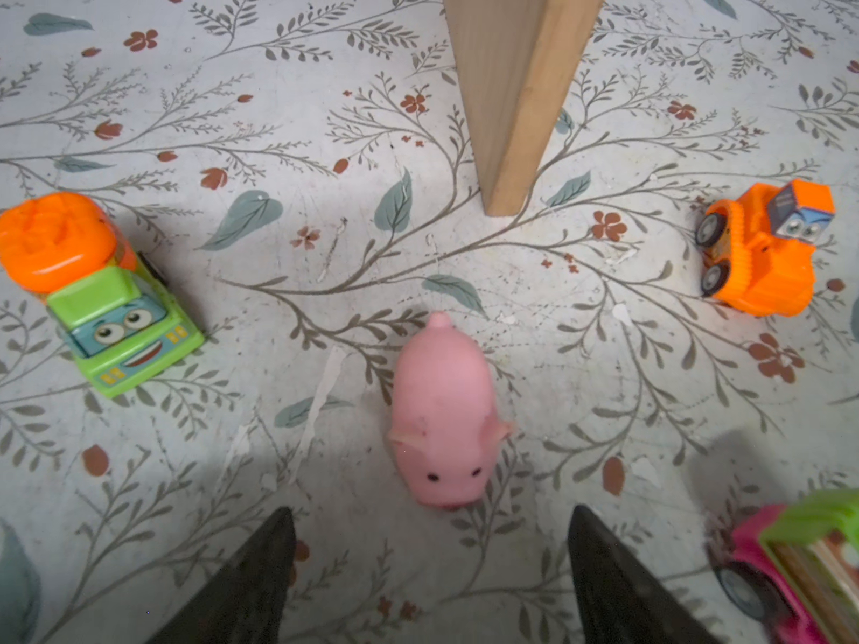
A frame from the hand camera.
Prompt: whats the distance gripper tips -> the orange vehicle at pixel (x=759, y=234)
[m] Answer in JSON.
Response: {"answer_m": 0.146}

Prompt: how far to the pink pig from the fingertips
[m] Answer in JSON.
Response: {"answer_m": 0.025}

Prompt: tell me up or down in the wrist image to point at the pink car
Answer in JSON.
Response: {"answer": "down"}

Prompt: In this wrist-cam shot, is the pink car right of the fingers? Answer in JSON.
Response: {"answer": true}

